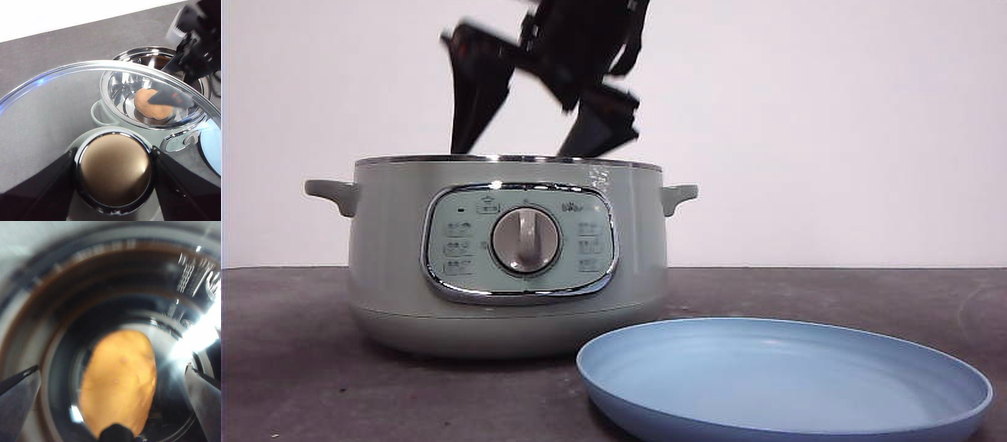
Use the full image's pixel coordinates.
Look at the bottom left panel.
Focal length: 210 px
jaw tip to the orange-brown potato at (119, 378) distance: 17 millimeters
